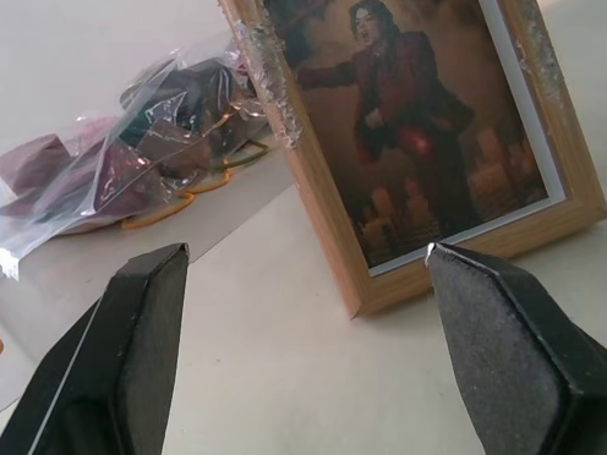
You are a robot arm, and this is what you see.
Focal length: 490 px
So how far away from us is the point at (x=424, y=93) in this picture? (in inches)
Roughly 8.0 in.
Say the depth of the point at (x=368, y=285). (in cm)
Roughly 20.0 cm.
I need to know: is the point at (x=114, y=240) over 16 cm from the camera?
Yes.
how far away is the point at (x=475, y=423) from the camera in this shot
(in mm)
Roughly 86 mm.
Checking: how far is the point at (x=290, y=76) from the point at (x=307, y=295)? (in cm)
Roughly 10.0 cm.
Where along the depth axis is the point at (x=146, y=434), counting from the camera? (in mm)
Roughly 69 mm.
